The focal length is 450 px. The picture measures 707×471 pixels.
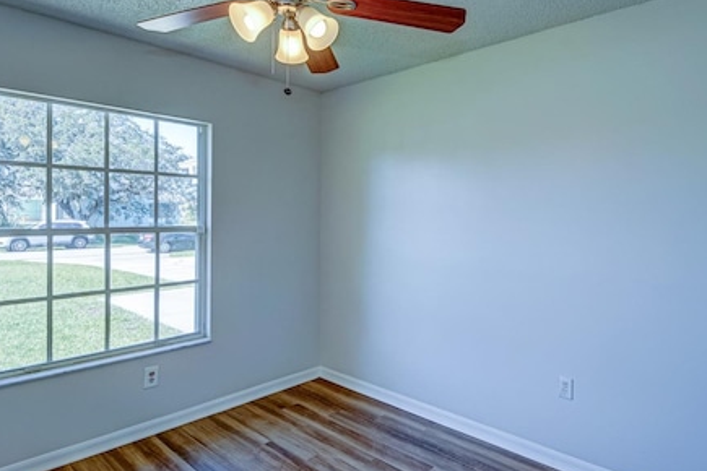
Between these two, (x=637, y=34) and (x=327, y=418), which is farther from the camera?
(x=327, y=418)

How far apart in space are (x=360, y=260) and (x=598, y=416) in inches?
75.5

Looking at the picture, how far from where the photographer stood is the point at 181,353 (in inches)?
121

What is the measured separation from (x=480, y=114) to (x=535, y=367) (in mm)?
1579

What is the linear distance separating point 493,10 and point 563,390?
82.6 inches

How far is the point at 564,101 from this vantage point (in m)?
2.43

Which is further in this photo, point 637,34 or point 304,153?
point 304,153

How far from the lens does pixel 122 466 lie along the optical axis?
258 cm

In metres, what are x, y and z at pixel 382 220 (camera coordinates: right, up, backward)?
(0.24, 0.13, -3.42)

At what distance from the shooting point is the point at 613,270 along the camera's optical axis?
7.53 feet

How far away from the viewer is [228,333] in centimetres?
333

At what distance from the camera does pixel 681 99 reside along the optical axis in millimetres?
2047

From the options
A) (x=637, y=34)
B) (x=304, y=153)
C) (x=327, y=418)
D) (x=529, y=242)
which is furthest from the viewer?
(x=304, y=153)

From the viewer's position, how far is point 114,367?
9.14 ft

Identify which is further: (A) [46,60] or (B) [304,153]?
(B) [304,153]

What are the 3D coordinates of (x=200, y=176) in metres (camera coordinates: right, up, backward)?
(-1.08, 0.43, -3.22)

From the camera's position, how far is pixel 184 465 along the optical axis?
8.49ft

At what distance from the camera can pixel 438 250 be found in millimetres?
3062

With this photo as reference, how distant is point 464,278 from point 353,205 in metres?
1.16

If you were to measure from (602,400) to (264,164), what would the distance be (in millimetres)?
2713

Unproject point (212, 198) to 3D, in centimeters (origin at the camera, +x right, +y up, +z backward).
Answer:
(-99, 27, -321)

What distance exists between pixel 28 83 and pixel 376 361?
282 cm

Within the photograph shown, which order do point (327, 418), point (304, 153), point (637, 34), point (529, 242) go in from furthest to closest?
point (304, 153)
point (327, 418)
point (529, 242)
point (637, 34)
